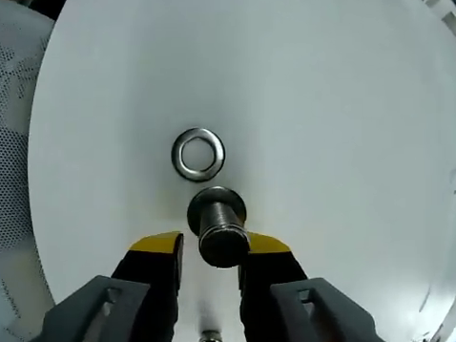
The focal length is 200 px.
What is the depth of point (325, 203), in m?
0.137
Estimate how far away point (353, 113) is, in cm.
14.4
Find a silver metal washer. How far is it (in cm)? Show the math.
Pixel: (196, 134)
Edge pixels: (198, 128), (198, 181)
Apparent size = 181 - 128 = 53 px
Physical size ≈ 3.8 cm
Distance = focal length × physical size / apparent size = 200 × 3.8 / 53 = 14.3 cm
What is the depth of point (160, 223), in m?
0.139
